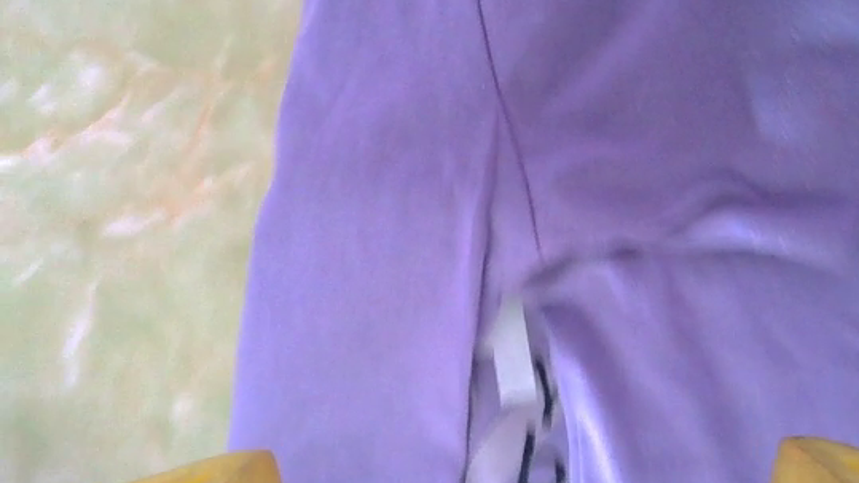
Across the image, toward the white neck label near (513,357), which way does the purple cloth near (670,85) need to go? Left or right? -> left
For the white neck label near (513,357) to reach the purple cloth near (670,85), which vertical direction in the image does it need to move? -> up
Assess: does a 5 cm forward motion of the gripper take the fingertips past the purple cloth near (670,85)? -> Nope.
